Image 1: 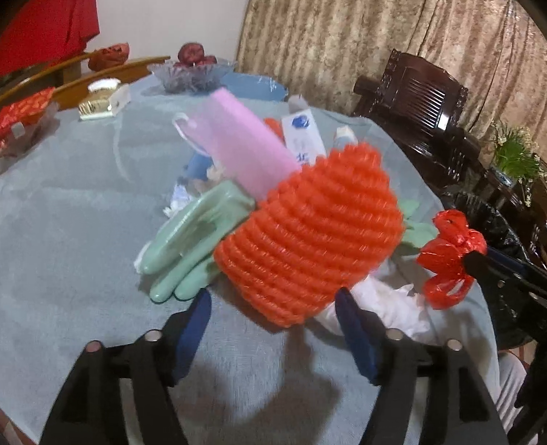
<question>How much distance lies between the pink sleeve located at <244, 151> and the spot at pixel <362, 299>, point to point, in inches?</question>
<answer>4.8in.</answer>
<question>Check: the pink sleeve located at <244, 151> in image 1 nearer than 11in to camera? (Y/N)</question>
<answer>Y.</answer>
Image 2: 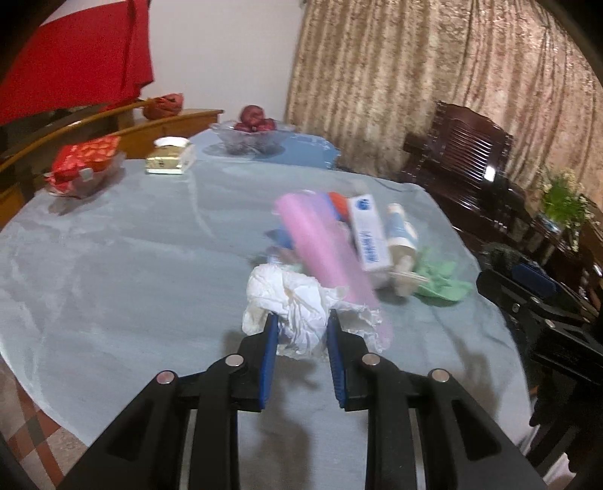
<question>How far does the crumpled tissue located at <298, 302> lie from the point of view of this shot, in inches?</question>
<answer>4.8in.</answer>
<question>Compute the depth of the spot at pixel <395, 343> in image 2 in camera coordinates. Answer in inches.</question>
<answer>8.4in.</answer>
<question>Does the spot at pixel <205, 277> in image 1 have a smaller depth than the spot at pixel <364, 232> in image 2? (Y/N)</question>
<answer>Y.</answer>
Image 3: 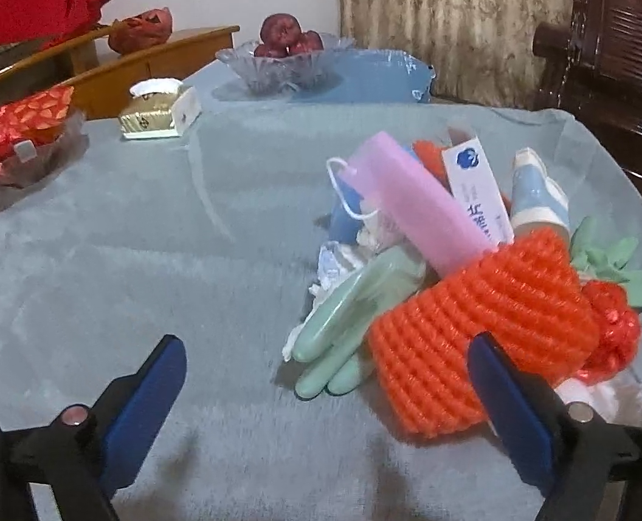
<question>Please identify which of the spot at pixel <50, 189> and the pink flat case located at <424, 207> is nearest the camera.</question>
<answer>The pink flat case located at <424, 207>.</answer>
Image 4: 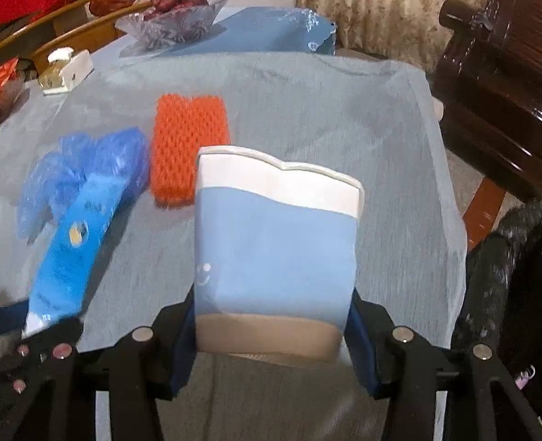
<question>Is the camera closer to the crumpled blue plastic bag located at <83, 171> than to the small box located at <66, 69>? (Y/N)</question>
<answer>Y.</answer>
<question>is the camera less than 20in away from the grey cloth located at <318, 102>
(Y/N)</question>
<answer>Y.</answer>
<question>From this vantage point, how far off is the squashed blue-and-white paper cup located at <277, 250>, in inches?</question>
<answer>3.7in.</answer>
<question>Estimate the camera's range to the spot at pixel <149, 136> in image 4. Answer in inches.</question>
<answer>10.6in.</answer>
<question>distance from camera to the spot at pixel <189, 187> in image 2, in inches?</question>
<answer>16.5in.</answer>
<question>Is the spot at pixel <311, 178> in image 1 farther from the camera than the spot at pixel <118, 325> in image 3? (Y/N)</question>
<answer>N.</answer>
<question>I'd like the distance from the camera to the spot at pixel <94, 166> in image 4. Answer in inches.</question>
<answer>7.4in.</answer>
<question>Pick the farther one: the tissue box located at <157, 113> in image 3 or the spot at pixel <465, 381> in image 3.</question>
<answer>The tissue box located at <157, 113> in image 3.</answer>
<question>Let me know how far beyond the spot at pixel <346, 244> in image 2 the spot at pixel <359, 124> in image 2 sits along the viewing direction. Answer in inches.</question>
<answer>66.7in.</answer>
